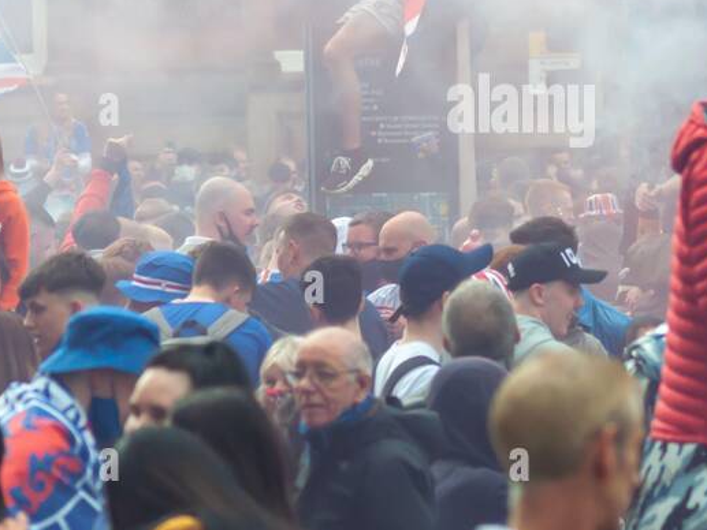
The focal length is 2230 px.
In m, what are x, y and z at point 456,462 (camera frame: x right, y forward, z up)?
(0.22, 4.81, -0.42)

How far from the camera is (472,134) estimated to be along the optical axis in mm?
14702

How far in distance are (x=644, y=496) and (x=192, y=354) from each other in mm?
1191

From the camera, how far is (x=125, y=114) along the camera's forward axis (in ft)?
51.8

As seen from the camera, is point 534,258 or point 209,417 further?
point 534,258

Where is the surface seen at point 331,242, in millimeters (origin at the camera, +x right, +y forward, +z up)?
(-68, 6977, 71)

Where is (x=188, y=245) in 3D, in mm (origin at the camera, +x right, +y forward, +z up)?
(-617, 8425, 75)

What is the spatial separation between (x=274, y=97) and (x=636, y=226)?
19.8ft

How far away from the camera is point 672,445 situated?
4335 millimetres

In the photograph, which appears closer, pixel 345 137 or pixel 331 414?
pixel 331 414

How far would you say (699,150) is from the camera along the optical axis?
410 cm

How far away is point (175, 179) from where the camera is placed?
47.4 ft

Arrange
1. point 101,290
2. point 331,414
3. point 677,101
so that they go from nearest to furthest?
point 331,414 → point 101,290 → point 677,101

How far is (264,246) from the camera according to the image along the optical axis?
9756 millimetres

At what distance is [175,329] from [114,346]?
1.47m

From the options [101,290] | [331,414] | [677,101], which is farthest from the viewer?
[677,101]

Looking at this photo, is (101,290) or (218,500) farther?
(101,290)

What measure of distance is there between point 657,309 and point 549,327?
6.12 ft

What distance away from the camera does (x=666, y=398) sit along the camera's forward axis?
164 inches

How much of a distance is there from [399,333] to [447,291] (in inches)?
66.9

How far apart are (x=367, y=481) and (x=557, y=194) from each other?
20.8 feet

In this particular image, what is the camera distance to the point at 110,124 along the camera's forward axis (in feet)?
51.1

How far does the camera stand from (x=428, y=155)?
10904mm
